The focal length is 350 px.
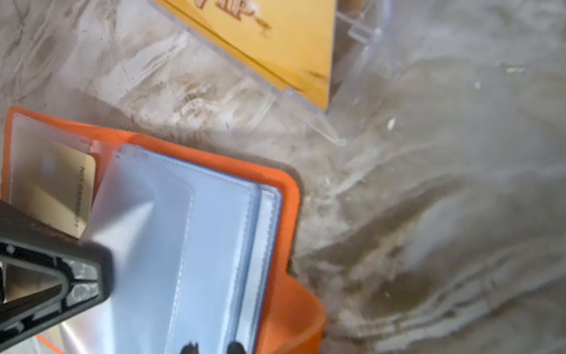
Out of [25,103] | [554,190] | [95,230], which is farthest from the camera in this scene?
[25,103]

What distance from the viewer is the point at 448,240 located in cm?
9.9

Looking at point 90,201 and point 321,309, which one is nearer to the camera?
point 321,309

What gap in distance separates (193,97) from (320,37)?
0.216 feet

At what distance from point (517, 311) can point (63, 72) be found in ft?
0.638

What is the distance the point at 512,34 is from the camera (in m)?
0.093

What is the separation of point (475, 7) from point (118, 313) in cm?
14.1

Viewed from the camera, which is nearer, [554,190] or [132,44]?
[554,190]

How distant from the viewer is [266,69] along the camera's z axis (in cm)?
10.3

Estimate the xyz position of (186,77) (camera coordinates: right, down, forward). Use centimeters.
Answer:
(-3.8, -3.6, 12.8)

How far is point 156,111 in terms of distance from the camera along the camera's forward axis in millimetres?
135

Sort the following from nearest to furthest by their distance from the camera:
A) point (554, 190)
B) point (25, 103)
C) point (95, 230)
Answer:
point (554, 190) → point (95, 230) → point (25, 103)

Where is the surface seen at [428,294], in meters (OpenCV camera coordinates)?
(0.036, 0.029, 0.101)

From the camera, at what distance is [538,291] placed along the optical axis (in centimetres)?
9.3

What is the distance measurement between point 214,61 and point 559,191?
0.330 feet

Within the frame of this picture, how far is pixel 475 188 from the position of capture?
0.316 feet

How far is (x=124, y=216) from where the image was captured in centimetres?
12.0

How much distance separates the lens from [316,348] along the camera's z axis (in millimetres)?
107

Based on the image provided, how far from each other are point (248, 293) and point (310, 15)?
7.4cm

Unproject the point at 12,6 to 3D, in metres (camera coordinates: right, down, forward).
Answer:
(-0.160, -0.095, 0.175)

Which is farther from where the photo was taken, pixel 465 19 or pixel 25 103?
pixel 25 103

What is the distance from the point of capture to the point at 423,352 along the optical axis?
102 millimetres

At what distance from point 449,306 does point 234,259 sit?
0.187ft
